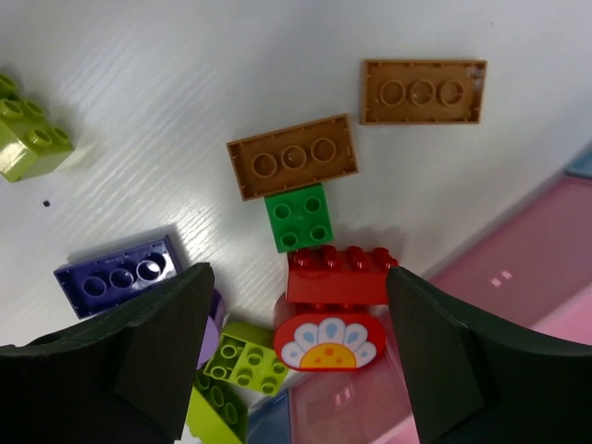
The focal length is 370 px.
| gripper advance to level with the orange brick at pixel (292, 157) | 8 cm |
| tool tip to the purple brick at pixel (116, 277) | 12 cm |
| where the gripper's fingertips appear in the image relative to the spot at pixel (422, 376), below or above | above |
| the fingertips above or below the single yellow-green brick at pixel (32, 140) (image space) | below |
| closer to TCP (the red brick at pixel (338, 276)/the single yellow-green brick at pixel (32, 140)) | the red brick |
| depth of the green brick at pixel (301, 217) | 19 cm |
